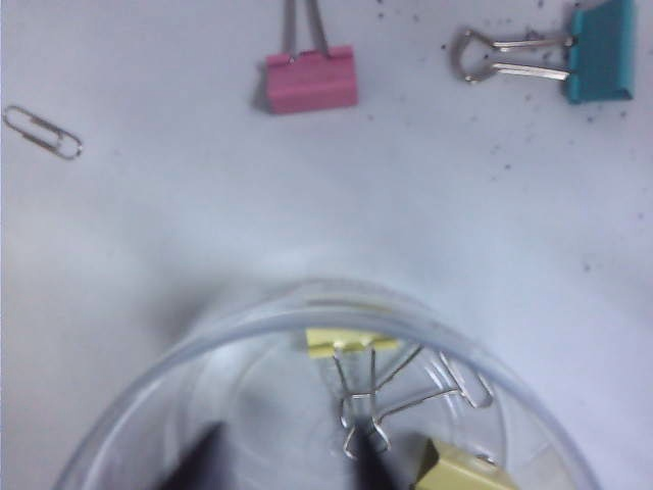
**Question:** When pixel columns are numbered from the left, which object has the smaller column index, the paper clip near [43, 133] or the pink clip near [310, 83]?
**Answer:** the paper clip

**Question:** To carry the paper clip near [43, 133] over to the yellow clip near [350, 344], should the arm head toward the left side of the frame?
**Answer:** no

